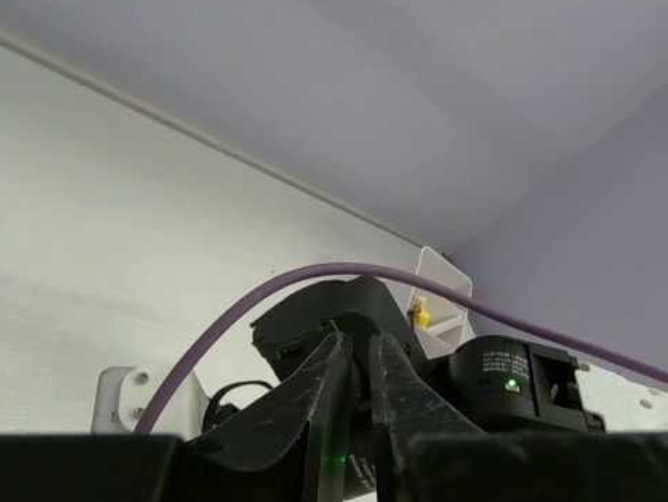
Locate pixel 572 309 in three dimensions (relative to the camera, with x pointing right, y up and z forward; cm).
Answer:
(40.7, -9.9, 90.2)

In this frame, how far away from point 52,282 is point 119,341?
6.9 centimetres

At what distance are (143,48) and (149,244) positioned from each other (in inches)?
10.62

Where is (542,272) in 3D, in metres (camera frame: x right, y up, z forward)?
(0.379, -0.039, 0.966)

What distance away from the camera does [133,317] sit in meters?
0.481

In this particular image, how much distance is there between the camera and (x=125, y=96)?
701 mm

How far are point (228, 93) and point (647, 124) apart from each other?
68.1cm

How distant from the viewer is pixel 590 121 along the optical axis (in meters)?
0.922

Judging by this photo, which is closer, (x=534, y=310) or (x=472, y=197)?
(x=534, y=310)

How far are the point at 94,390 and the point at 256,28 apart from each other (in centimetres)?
46.6

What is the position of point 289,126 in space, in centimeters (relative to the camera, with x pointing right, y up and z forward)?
(-6.3, 17.7, 80.8)

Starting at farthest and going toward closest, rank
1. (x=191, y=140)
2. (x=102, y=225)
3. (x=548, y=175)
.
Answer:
(x=548, y=175)
(x=191, y=140)
(x=102, y=225)

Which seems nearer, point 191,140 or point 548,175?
point 191,140

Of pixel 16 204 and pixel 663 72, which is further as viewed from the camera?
pixel 663 72

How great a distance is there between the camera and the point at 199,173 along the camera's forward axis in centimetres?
67.7

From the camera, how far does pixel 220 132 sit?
790 mm

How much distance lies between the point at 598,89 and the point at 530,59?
0.159 metres

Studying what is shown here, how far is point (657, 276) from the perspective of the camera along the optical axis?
0.808 m

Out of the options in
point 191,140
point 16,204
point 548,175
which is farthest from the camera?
point 548,175

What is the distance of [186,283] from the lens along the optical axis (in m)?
0.549

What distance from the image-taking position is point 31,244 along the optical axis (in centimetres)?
46.2

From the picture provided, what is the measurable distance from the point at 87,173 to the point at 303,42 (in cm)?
31.6

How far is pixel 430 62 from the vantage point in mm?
770
